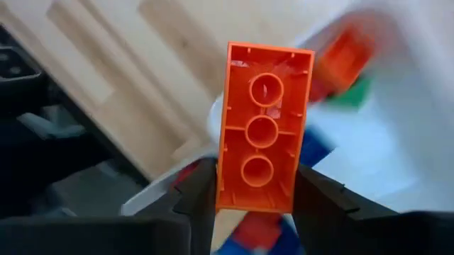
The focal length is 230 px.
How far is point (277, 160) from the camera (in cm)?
9.7
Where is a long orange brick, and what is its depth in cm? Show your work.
Position in the image: (264, 127)
Endpoints: (256, 210), (271, 47)
Size in pixels = √((271 - 256)² + (210 - 47)²) = 164 px
Physical size ≈ 6.4 cm
Depth = focal length · physical size / size in pixels = 230 · 6.4 / 164 = 9.0 cm
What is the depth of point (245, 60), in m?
0.09
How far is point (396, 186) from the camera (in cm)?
24.2
